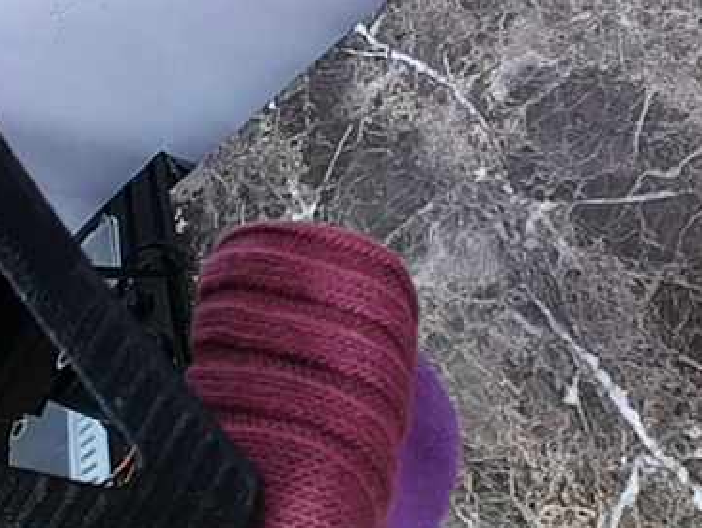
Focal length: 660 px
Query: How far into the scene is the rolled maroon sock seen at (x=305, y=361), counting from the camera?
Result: The depth is 89 millimeters.
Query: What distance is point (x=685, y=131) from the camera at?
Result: Its depth is about 264 millimeters.
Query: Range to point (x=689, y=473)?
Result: It's about 205 millimeters away.
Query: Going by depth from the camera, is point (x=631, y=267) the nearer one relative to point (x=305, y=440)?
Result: no
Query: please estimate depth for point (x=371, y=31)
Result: Approximately 436 millimeters.
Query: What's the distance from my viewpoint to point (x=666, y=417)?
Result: Its depth is about 219 millimeters.
